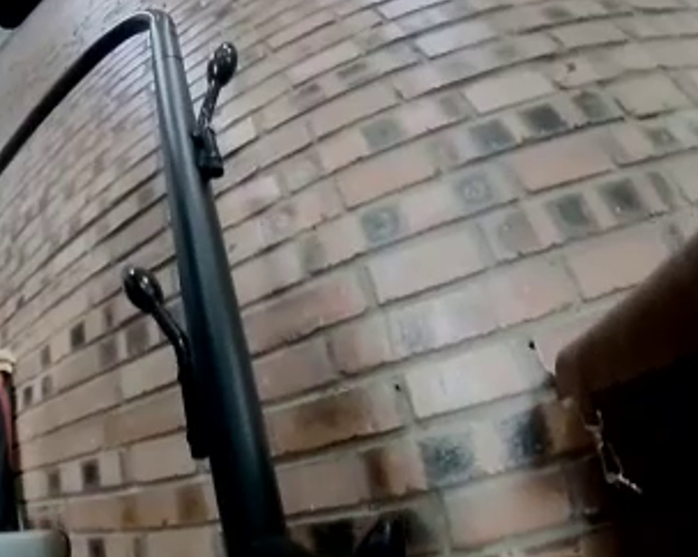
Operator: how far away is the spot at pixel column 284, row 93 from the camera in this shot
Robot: 531 millimeters
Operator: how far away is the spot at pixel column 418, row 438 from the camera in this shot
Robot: 309 millimeters
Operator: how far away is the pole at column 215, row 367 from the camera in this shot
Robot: 129 millimeters
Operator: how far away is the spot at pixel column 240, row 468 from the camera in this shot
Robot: 115 millimeters
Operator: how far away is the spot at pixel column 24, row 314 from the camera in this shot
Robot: 545 millimeters
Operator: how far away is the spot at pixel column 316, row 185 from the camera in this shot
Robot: 447 millimeters
